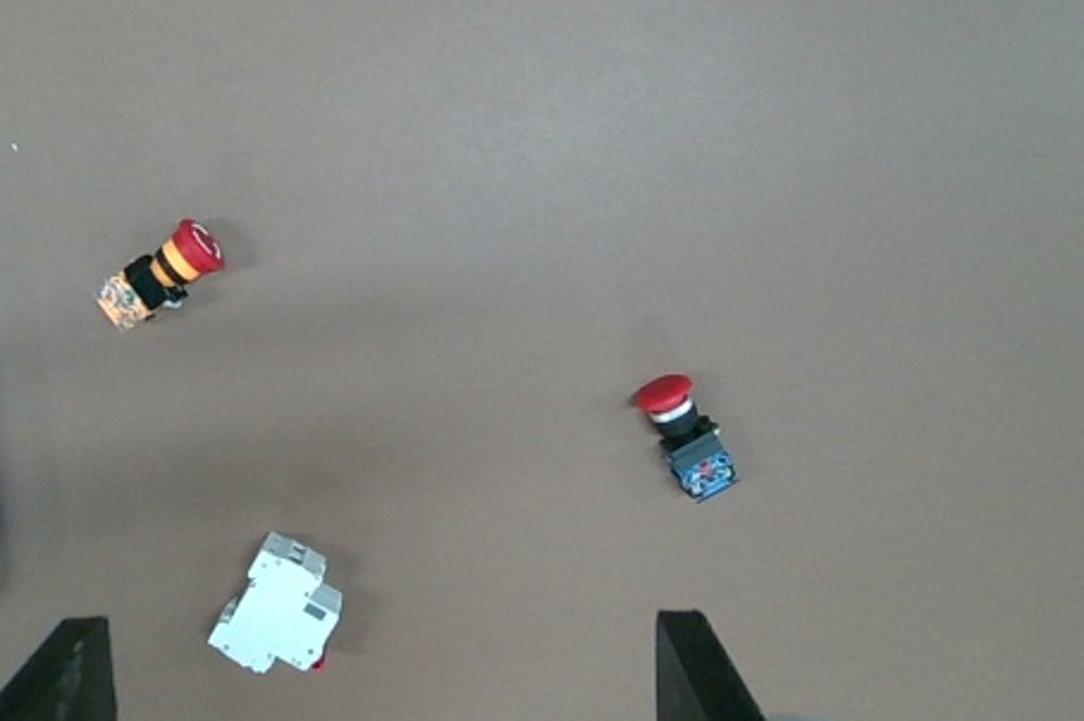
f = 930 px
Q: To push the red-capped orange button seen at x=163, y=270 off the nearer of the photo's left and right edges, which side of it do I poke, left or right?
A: right
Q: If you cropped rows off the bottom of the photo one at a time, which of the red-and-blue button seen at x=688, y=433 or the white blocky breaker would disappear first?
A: the white blocky breaker
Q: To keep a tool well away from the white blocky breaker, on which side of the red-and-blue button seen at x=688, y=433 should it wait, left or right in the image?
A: right
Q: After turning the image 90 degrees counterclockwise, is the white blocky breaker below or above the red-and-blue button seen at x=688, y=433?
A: below
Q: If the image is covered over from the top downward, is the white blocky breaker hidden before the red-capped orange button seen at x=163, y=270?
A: no
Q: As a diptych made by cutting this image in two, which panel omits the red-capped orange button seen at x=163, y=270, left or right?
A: right
